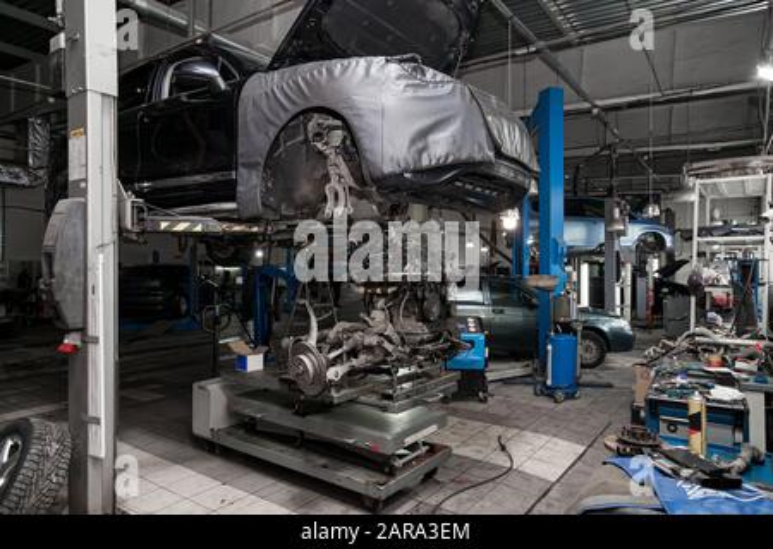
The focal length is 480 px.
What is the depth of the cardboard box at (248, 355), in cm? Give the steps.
Endpoints: (229, 348), (265, 348)
Real span ≈ 26.5 cm
Apparent span = 265 - 229 = 36 px
Distance = focal length · real span / apparent span = 480 · 26.5 / 36 = 353.3 cm
